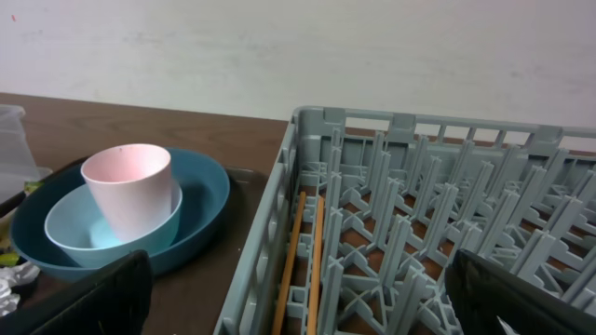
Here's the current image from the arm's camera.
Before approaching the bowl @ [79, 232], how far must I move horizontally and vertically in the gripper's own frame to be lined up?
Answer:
To line the gripper up with the bowl @ [79, 232] in its own frame, it should move 21.1 cm left and 10.8 cm down.
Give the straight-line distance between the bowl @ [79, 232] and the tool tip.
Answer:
From the fingertips, the distance to the bowl @ [79, 232] comes to 28.9 cm.
